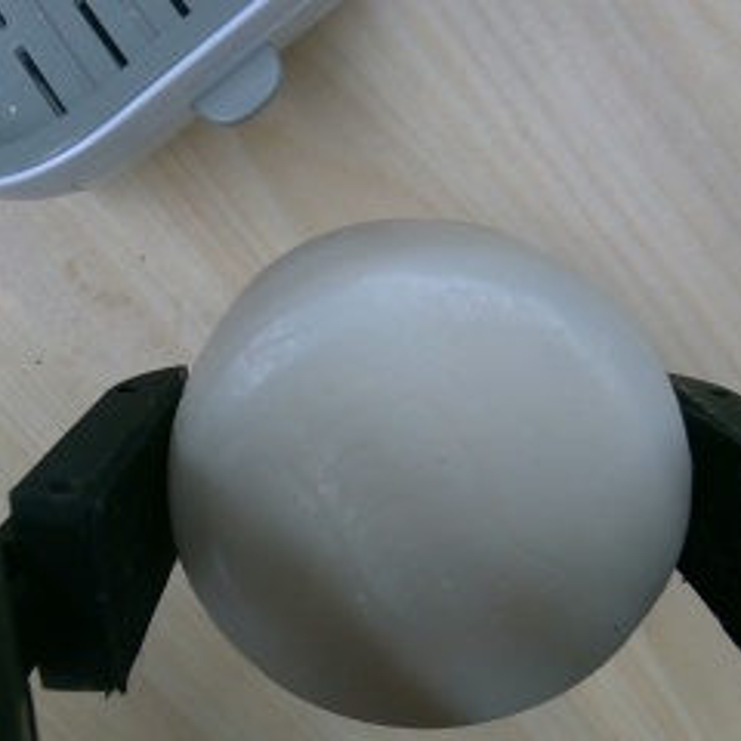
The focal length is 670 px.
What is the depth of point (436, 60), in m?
0.18
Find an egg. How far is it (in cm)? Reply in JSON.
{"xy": [430, 458], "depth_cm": 7.5}
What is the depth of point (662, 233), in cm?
18.9
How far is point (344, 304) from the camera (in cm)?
7.3
